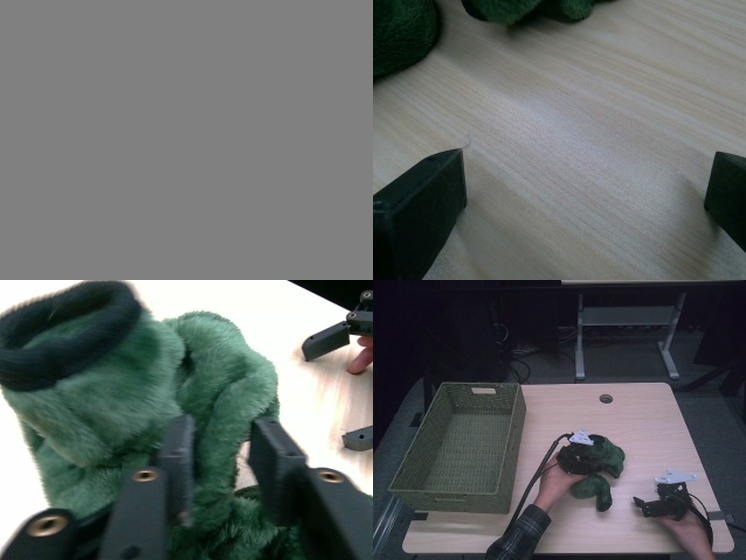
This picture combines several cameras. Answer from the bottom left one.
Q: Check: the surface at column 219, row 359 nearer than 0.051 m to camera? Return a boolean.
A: False
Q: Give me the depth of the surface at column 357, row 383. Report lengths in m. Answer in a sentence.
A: The surface at column 357, row 383 is at a depth of 0.235 m.
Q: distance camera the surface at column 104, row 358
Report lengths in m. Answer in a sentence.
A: The surface at column 104, row 358 is at a depth of 0.090 m.
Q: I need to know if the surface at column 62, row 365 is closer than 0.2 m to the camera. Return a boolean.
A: True
